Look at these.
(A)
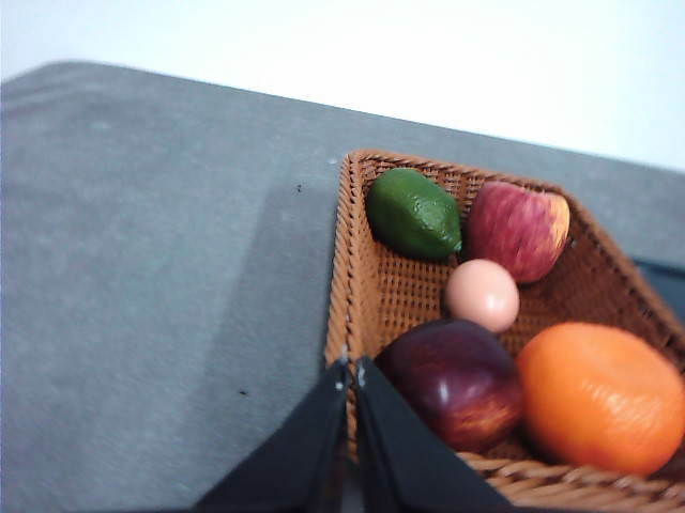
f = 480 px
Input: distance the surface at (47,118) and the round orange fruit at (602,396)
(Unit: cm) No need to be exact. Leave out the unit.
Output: 54
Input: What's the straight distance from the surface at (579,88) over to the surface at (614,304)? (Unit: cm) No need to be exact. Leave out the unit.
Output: 49
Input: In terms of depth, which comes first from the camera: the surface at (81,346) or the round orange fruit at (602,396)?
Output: round orange fruit at (602,396)
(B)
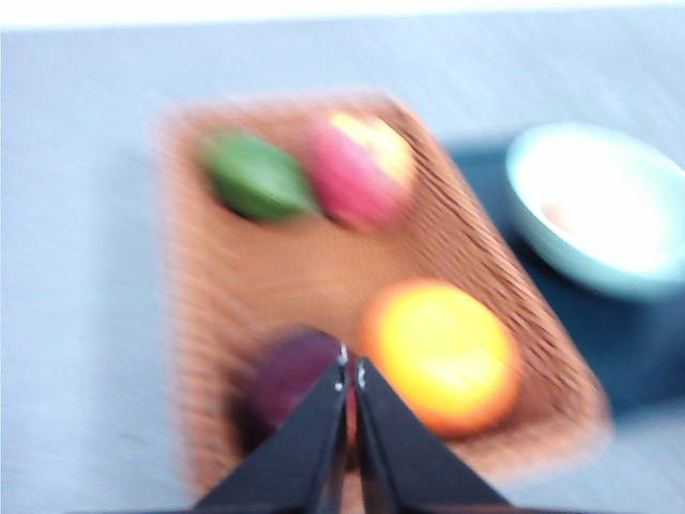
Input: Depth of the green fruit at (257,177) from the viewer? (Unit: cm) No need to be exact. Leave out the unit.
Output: 34
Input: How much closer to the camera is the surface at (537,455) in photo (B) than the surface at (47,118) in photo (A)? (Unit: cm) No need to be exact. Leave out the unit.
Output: 27
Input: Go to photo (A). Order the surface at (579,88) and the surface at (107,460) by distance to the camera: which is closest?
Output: surface at (107,460)
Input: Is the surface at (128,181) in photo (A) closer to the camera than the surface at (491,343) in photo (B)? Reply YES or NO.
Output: NO.
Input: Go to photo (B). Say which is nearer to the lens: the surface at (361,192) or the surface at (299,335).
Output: surface at (299,335)
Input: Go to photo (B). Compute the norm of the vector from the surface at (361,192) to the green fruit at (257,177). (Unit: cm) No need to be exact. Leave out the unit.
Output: 7
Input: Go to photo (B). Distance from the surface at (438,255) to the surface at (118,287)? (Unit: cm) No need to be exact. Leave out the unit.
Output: 23
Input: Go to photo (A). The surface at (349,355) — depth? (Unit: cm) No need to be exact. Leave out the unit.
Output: 20
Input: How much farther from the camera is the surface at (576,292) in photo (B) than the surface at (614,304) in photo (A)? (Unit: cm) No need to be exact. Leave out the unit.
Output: 6
